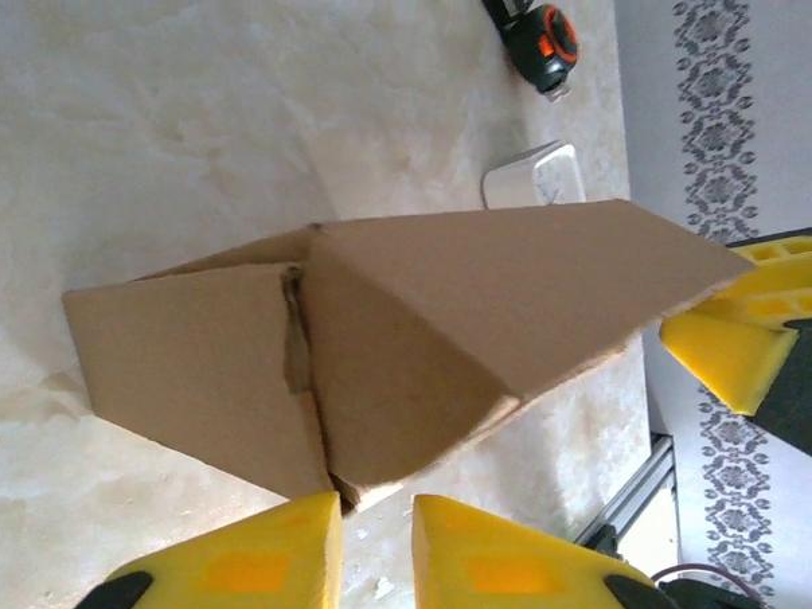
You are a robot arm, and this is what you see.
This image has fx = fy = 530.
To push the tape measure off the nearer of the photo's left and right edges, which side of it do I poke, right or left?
left
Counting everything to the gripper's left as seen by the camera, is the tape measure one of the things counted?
no
